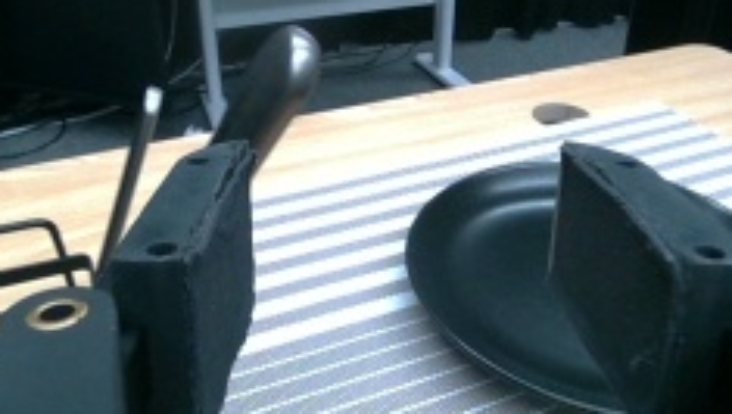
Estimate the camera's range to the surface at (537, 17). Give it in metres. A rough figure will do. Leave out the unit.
2.40
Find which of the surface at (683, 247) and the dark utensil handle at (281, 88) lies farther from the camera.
dark utensil handle at (281, 88)
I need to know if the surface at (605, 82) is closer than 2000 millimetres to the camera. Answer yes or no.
Yes
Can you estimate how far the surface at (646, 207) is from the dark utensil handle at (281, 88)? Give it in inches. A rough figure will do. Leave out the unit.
2
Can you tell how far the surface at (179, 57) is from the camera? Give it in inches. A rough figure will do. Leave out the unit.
76
